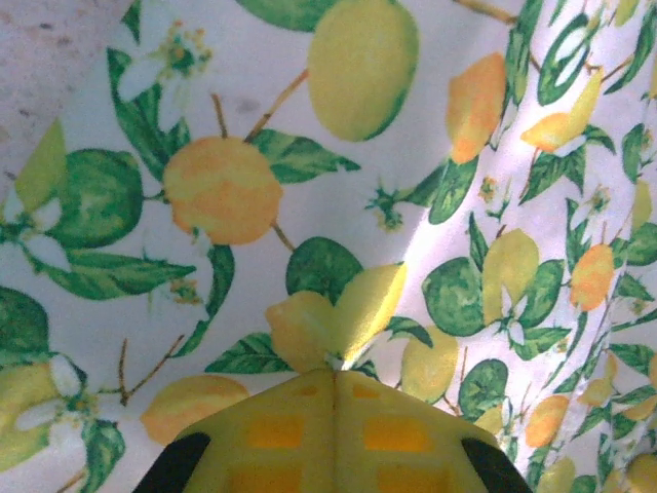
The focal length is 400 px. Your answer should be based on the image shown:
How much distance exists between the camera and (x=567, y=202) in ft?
0.374

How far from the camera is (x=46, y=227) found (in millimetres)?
75

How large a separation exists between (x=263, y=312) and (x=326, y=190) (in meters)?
0.031

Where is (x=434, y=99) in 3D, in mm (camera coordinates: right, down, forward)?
(24, -33, 89)

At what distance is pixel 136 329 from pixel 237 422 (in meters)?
0.033

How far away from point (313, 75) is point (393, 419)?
6.8 cm

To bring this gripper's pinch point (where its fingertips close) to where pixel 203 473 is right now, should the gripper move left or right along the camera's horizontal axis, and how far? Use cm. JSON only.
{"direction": "left", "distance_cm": 1.8}

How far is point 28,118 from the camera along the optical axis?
0.290ft

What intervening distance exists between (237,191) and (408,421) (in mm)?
55

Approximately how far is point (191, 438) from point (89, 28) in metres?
0.089

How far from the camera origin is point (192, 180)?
3.14 inches

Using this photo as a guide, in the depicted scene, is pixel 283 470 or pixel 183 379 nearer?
pixel 283 470

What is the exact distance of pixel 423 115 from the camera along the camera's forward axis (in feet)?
0.294

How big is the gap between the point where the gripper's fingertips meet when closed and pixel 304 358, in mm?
10

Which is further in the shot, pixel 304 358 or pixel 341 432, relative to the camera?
pixel 304 358

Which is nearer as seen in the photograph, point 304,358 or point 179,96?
point 179,96

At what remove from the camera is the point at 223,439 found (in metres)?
0.062

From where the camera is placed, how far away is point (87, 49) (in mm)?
89

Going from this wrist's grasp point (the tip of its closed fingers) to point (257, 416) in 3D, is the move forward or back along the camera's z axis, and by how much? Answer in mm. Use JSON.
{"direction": "back", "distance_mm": 23}

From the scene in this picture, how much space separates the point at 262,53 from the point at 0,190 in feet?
0.221

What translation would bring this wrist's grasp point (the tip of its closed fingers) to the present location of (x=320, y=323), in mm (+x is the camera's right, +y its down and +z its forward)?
(-3, -16, 2)

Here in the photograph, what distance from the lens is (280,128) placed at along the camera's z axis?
0.082 metres

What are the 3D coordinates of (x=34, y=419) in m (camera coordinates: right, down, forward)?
(-0.061, 0.036, 0.082)

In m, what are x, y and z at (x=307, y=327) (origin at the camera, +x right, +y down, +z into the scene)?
(-0.005, 0.019, 0.094)

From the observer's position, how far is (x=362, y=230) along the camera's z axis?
0.092 m
